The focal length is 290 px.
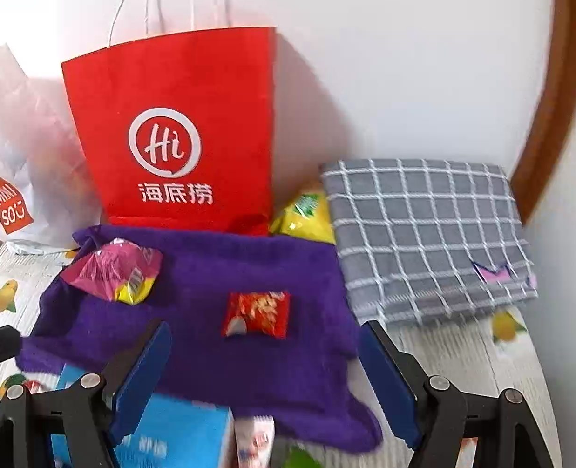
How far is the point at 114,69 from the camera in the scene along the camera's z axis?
209 mm

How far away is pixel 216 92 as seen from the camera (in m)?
0.240

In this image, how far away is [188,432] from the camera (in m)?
0.153

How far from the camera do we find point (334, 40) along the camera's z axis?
0.299 metres

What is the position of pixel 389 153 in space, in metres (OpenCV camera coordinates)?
(0.154, -0.122, 0.405)

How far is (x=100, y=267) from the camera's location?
265mm

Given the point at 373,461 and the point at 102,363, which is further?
the point at 102,363

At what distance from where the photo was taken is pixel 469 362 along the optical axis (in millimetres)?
260

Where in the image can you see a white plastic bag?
(7, 154)

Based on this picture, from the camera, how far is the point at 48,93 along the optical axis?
29.0 centimetres

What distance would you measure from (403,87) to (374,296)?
0.281 metres

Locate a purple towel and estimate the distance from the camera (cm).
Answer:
(212, 350), 26.0 cm

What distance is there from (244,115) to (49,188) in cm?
26.7

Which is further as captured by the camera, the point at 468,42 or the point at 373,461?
the point at 468,42

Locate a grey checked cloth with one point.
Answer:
[426, 238]

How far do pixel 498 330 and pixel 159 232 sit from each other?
18.47 inches

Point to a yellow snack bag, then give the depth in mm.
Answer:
[305, 215], 360 mm

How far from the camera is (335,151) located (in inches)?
15.83

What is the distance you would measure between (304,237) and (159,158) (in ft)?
0.637

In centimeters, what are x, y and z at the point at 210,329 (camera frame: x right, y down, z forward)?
(-7.9, 9.9, 27.7)

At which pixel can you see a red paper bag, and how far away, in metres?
(179, 131), 0.261 metres

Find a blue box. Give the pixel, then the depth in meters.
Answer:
[174, 448], 0.142 meters

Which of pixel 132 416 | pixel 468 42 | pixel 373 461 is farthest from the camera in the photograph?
pixel 468 42
